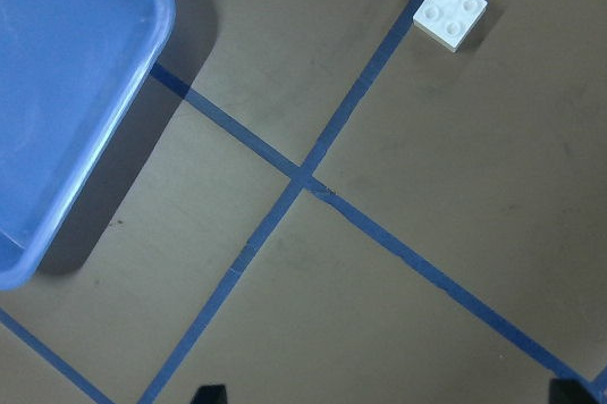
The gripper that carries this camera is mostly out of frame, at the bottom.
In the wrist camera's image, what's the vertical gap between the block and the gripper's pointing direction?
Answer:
up: 15.5cm
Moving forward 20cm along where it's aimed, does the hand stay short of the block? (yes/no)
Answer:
no
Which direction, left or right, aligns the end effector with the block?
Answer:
right
